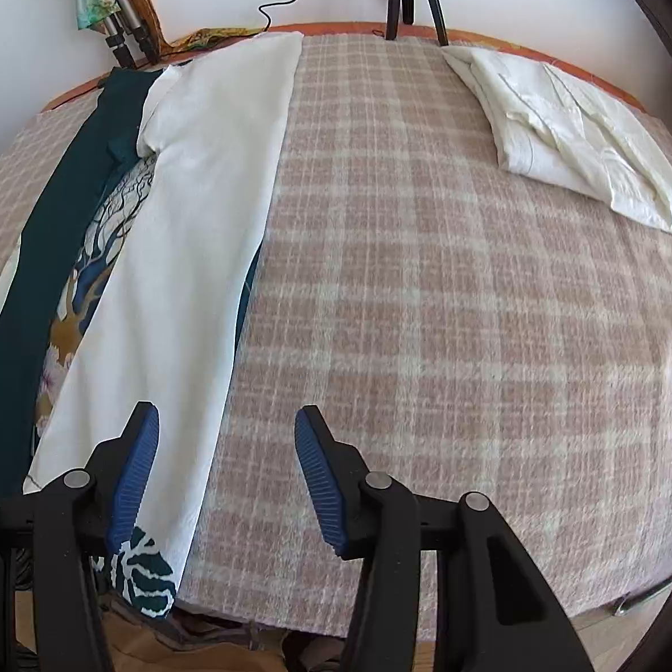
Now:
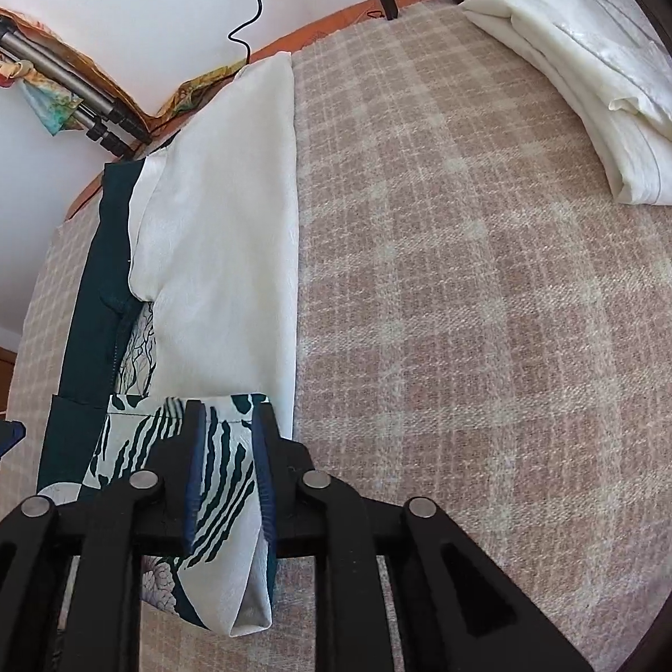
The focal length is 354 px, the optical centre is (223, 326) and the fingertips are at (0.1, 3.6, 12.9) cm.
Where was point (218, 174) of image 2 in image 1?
[224, 94]
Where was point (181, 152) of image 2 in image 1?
[195, 71]
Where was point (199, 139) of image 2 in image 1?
[212, 67]
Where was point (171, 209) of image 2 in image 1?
[182, 103]
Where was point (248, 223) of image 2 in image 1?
[246, 124]
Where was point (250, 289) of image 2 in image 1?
[242, 157]
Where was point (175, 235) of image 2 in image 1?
[182, 119]
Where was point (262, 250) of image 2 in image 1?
[256, 138]
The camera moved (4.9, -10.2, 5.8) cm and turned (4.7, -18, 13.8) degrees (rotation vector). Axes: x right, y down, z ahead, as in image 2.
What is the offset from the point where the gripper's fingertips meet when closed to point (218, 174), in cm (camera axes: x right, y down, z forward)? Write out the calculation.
Match in image 1: (224, 94)
Lens distortion: too large to triangulate
Depth by eye ≈ 26.7 cm
Right of the camera ≈ -0.4 cm
Down from the camera ≈ -12.2 cm
Offset = (right, down, depth) − fingertips = (-0.4, -12.2, 26.7) − (0.1, 3.6, 12.9) = (-0.5, -15.8, 13.8) cm
Would closing now pinch that exact spot? no
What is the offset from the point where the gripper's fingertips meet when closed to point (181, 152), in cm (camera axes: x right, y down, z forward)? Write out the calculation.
Match in image 1: (195, 71)
Lens distortion: too large to triangulate
Depth by eye ≈ 29.5 cm
Right of the camera ≈ -3.9 cm
Down from the camera ≈ -16.0 cm
Offset = (right, down, depth) − fingertips = (-3.9, -16.0, 29.5) − (0.1, 3.6, 12.9) = (-4.0, -19.6, 16.6) cm
Would closing now pinch that exact spot? no
